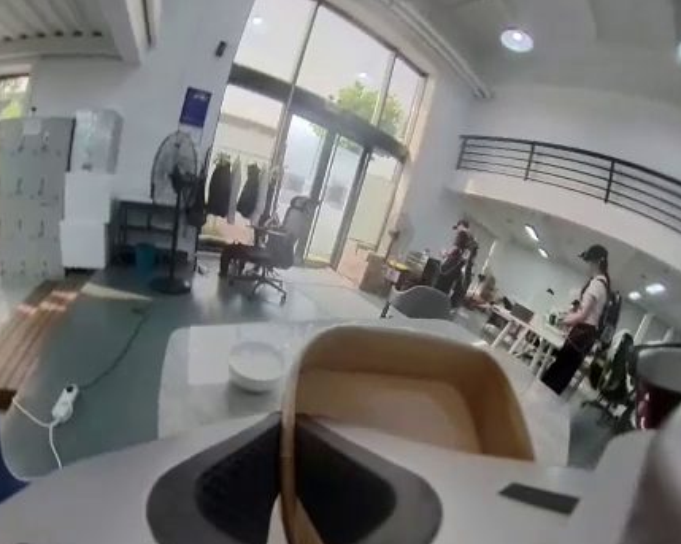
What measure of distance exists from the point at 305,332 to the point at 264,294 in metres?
2.142

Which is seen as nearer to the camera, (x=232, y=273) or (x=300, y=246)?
(x=232, y=273)

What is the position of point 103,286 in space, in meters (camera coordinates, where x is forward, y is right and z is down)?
(1.510, -2.111, 0.072)

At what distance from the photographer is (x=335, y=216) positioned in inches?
171.07

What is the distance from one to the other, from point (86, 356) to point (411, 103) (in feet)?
19.729

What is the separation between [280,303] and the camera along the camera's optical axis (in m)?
2.486

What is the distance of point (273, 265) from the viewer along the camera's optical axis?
8.520 ft

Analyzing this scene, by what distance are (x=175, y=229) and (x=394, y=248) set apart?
12.667 feet

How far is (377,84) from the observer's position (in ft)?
12.679

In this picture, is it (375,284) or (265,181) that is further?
(375,284)

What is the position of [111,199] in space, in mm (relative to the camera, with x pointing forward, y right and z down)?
(1743, -2279, -851)

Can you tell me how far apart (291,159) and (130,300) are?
9.779 feet

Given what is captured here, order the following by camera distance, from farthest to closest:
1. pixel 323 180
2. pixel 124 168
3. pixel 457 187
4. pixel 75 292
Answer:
pixel 457 187 > pixel 323 180 > pixel 124 168 > pixel 75 292

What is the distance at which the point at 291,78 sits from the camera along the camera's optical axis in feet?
9.875

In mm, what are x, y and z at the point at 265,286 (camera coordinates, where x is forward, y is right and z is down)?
(2798, -896, 166)

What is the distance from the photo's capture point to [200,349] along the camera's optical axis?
1.252 feet

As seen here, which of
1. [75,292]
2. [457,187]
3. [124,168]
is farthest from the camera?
[457,187]

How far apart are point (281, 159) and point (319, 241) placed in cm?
158.1

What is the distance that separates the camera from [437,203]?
526.6 centimetres

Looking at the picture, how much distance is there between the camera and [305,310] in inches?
100.88

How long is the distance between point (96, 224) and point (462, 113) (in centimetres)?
681.5

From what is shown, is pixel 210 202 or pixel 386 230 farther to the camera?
pixel 386 230

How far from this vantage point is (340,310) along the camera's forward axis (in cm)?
296.0
